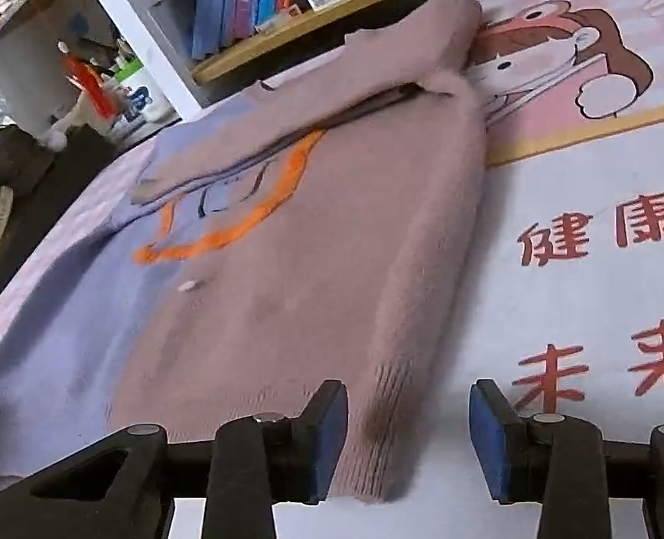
Q1. Need depth of the spot at [160, 309] from the camera. I need it in cm. No need to be exact.
A1. Approximately 31 centimeters.

Q2. How far away does the spot at [18, 92] sit from the point where this was shot, in cm? No need to be exact.
A2. Approximately 92 centimeters.

Q3. Find the distance between the spot at [554, 349] and the camera. I need it in cm. No need to be exact.
A3. Approximately 17 centimeters.

